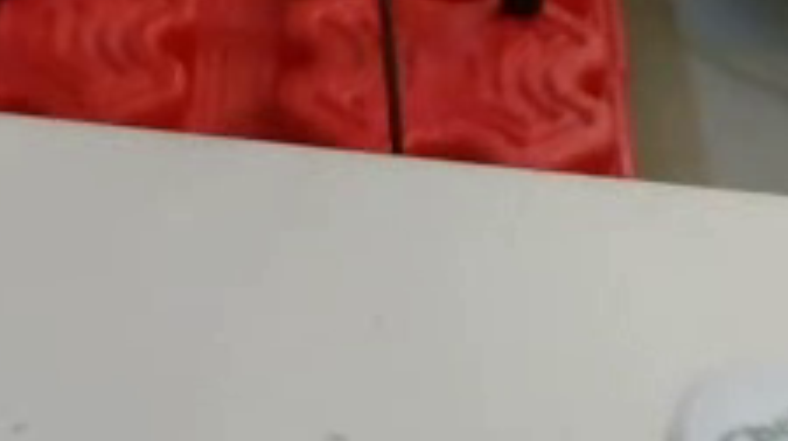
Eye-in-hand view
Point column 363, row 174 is 0 millimeters above the table.
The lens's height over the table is 318 millimeters.
